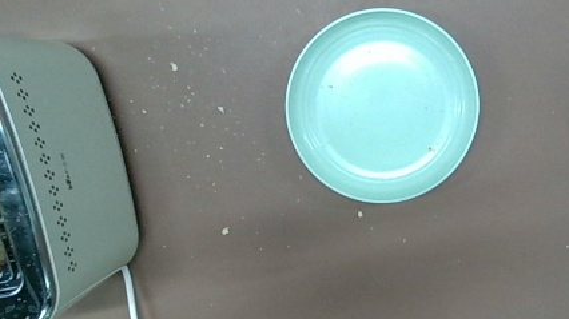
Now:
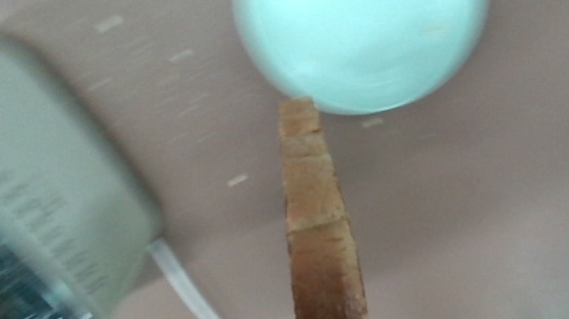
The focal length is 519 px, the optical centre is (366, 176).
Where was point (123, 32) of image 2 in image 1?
[177, 78]
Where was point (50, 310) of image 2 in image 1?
[23, 270]
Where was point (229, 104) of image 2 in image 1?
[239, 162]
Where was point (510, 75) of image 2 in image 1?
[483, 207]
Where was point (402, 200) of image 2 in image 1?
[362, 296]
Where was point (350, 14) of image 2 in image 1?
[365, 117]
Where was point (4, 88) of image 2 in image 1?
[72, 80]
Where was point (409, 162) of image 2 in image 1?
[378, 260]
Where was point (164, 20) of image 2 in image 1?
[214, 79]
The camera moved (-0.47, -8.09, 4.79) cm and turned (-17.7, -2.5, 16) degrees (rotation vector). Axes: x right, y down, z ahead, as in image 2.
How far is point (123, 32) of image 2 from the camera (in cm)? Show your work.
Match in image 1: (177, 78)
Lens distortion: small
With the camera's turn undone = (177, 78) rotated by (17.7, 2.5, -16) degrees = (141, -38)
Parallax in y = -38 - 32 = -70 px
Pixels from centre = -38 - 176 = -214 px
Depth = (focal length * move down - pixels from centre * move ahead) / parallax = (519 * (-8.09) - (-214) * 4.79) / (-70) = (-4198.71 - (-1025.06)) / (-70) = -3173.65 / (-70) = 45.3 cm
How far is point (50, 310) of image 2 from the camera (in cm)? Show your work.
Match in image 1: (23, 270)
Lens distortion: small
With the camera's turn undone = (23, 270) rotated by (17.7, 2.5, -16) degrees = (80, 193)
Parallax in y = 193 - 310 = -117 px
Pixels from centre = 193 - 176 = 17 px
Depth = (focal length * move down - pixels from centre * move ahead) / parallax = (519 * (-8.09) - 17 * 4.79) / (-117) = (-4198.71 - 81.43) / (-117) = -4280.14 / (-117) = 36.6 cm
